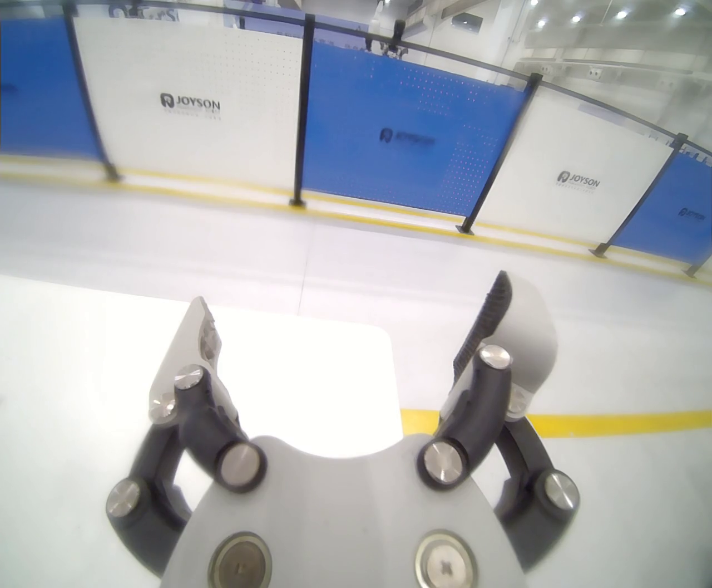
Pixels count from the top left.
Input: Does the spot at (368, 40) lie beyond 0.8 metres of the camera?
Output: Yes
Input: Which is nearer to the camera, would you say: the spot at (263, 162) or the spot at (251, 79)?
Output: The spot at (251, 79)
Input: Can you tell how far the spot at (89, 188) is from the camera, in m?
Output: 1.85 metres
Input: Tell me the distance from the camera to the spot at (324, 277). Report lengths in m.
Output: 1.55 metres
